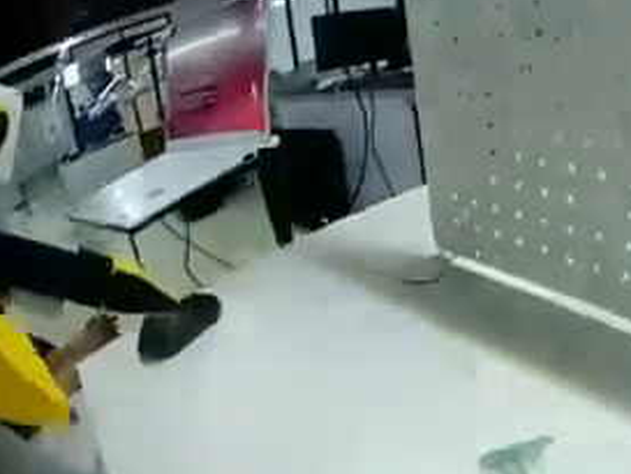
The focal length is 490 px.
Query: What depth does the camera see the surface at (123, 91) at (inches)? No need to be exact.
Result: 171 inches
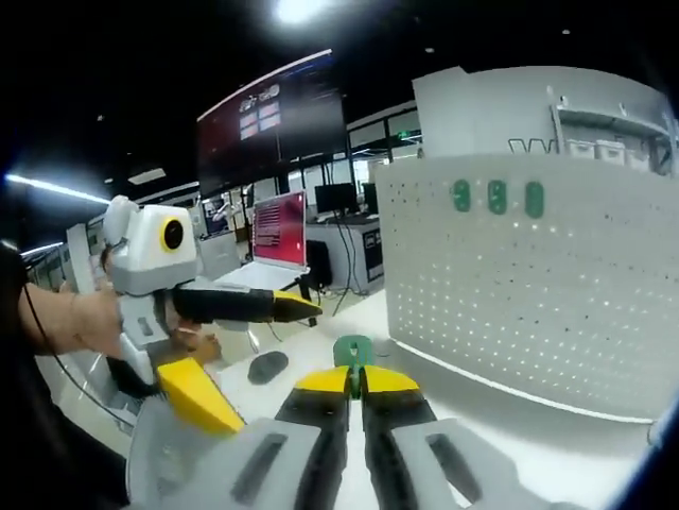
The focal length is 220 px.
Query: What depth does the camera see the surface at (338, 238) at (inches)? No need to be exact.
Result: 101 inches
